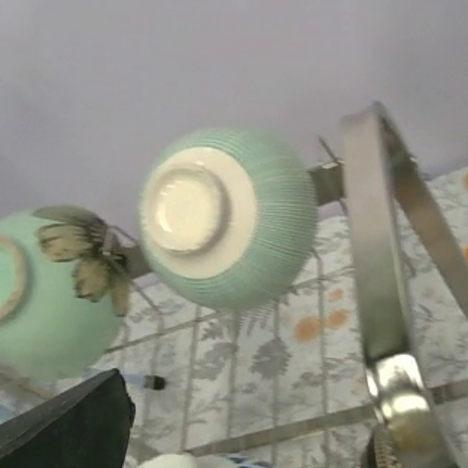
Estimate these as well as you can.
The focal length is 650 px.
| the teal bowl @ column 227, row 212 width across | 9.5 cm |
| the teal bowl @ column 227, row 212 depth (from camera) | 33.4 cm |
